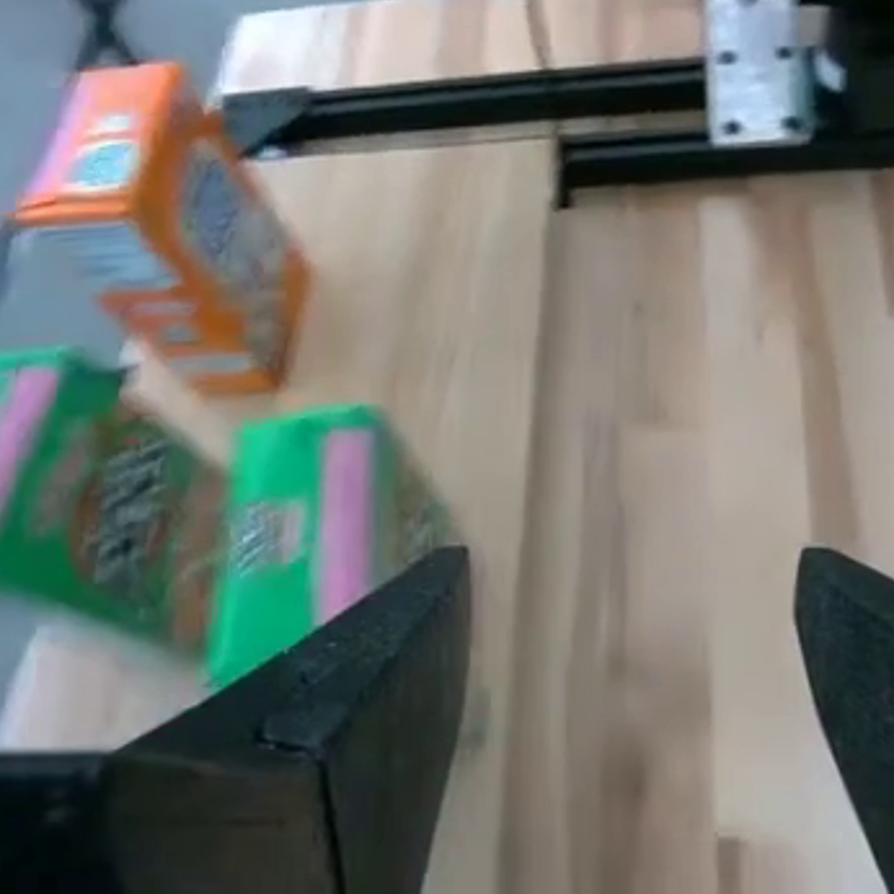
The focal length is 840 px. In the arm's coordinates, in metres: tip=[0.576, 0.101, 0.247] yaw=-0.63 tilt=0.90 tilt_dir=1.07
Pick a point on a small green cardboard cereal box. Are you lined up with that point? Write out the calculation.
Small green cardboard cereal box: at (50, 505)
Where the gripper would land if lowered straight down: (695, 814)
Gap right in the image ~ -0.173 m
Gap up in the image ~ 0.066 m
Image right, in the arm's axes = (cos(yaw), sin(yaw)) = (cos(-0.63), sin(-0.63)) = (0.808, -0.589)
Image up, in the arm's axes = (-sin(yaw), cos(yaw)) = (0.589, 0.808)
Move = gap right * image right + gap up * image up = -0.173 * (0.808, -0.589) + 0.066 * (0.589, 0.808) = (-0.101, 0.155) m
Target = tip + move = (0.576, 0.101) + (-0.101, 0.155) = (0.475, 0.256) m
Length of the move = sqrt((-0.101)**2 + 0.155**2) = 0.185 m
Lined up (within 0.02 m)? 0.185 >= 0.02, so no
